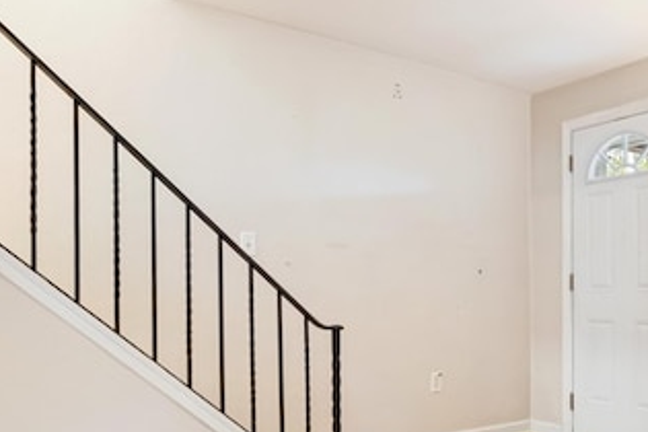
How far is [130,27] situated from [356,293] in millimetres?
1739

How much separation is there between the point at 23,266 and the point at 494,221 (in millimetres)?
3049

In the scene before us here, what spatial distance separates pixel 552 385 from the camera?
13.6ft

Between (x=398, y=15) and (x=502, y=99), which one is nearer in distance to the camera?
(x=398, y=15)

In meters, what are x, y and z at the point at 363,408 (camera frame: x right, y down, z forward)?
(0.23, 1.13, 3.68)

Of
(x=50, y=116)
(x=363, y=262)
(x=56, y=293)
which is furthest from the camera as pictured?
(x=363, y=262)

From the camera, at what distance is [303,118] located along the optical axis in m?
3.76

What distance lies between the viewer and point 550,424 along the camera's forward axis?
411cm

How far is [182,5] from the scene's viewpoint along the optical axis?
3507mm

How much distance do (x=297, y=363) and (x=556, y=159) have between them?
2251 millimetres

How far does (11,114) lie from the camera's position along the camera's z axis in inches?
123

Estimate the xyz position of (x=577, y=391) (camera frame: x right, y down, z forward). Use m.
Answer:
(1.68, 1.16, 3.93)

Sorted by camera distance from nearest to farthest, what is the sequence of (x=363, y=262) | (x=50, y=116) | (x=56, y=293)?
1. (x=56, y=293)
2. (x=50, y=116)
3. (x=363, y=262)

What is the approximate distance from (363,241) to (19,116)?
1750mm

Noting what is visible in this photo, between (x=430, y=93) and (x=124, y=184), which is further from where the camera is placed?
(x=430, y=93)

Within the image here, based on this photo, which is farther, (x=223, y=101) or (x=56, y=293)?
(x=223, y=101)

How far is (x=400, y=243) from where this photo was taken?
396cm

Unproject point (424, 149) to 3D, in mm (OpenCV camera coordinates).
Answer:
(661, -421, 4126)

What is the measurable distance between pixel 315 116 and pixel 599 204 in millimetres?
1849

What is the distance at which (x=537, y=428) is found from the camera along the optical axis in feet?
13.8

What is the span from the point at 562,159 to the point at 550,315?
109 cm

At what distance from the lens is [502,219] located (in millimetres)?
4369

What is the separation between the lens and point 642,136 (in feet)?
12.0
